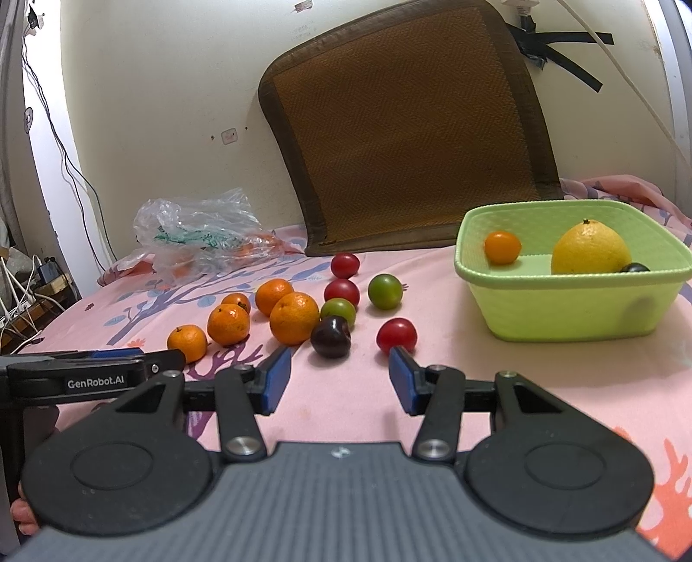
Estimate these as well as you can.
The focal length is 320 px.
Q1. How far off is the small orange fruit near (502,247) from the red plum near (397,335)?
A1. 5.8 inches

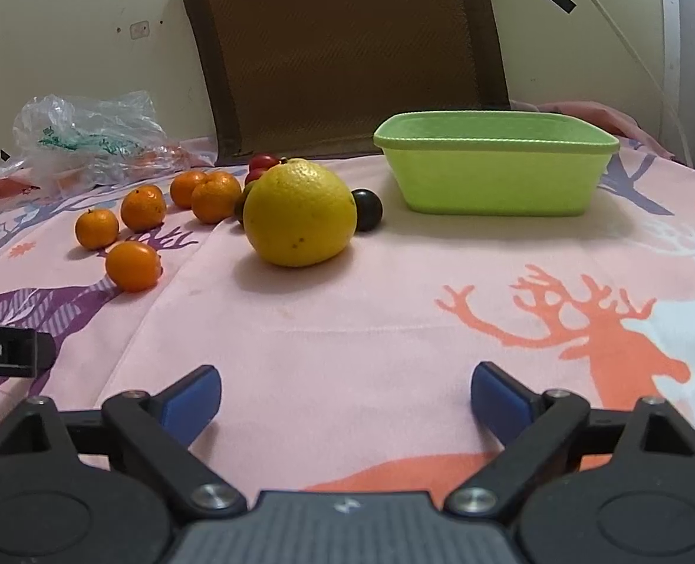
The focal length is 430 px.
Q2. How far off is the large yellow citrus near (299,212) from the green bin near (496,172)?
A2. 5.1 inches

